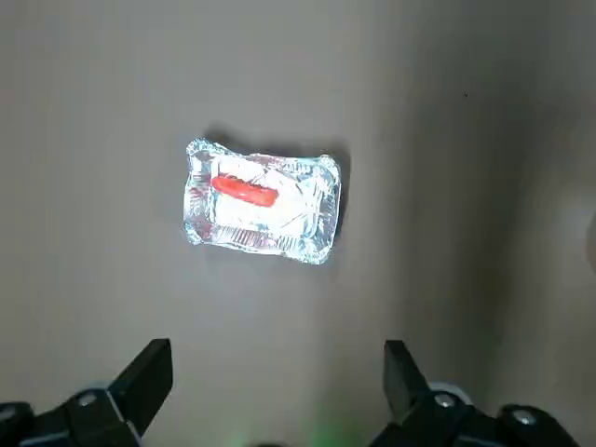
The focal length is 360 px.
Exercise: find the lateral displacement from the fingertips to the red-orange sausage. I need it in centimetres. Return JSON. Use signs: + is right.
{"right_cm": -5.8}

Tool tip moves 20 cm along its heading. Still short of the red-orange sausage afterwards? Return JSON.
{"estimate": true}

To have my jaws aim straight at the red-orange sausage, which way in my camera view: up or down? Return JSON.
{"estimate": "up"}

